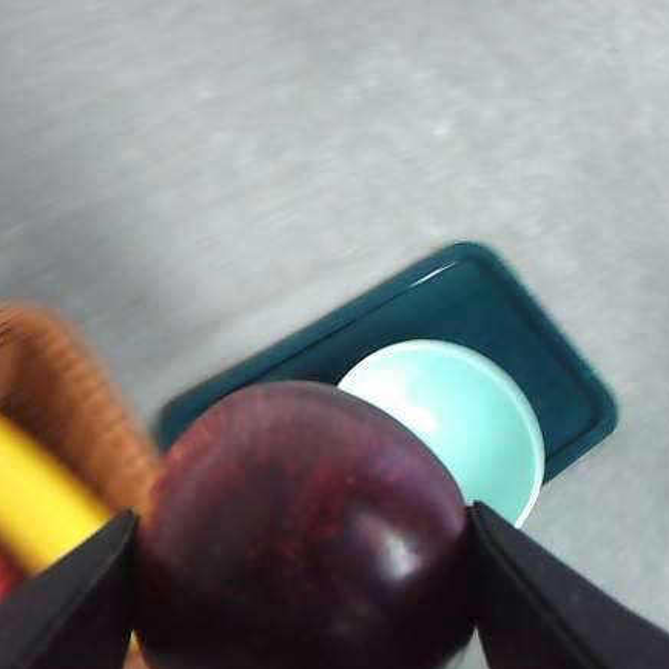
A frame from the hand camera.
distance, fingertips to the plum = 3 cm
